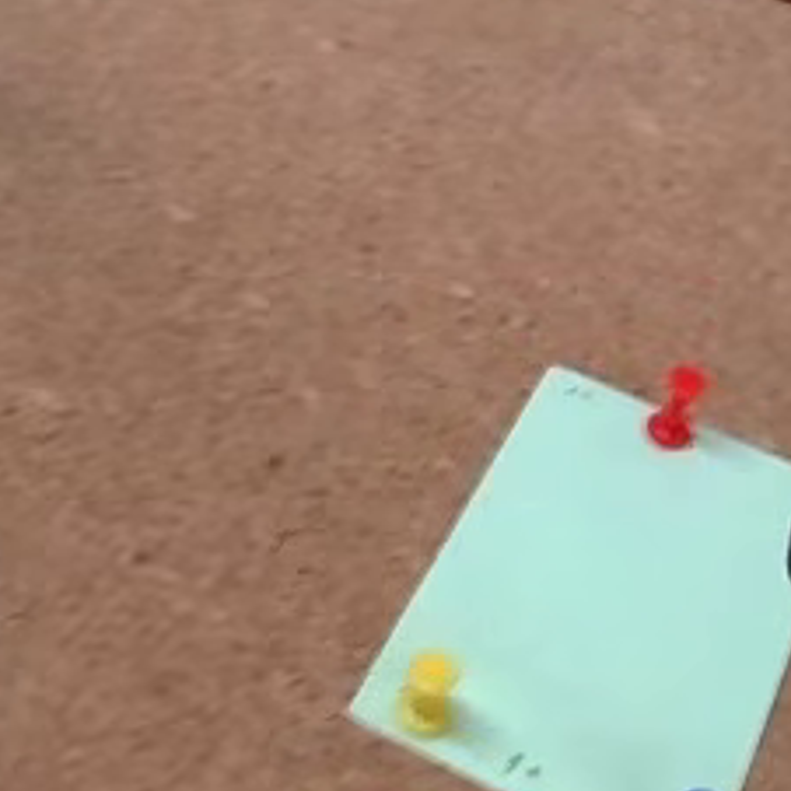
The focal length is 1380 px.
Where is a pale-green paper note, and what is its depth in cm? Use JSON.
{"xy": [603, 610], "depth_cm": 20.0}
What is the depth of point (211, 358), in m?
0.229
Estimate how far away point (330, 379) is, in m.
0.227
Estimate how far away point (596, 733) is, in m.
0.187
